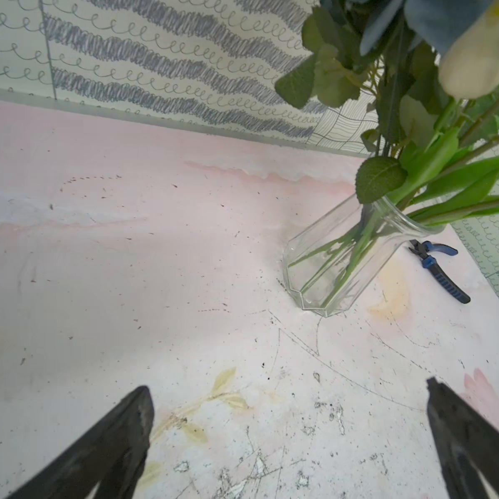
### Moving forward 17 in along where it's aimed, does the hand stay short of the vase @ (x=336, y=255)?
No.

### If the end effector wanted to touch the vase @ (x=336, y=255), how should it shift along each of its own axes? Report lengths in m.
Right by 0.049 m, down by 0.059 m, forward by 0.201 m.

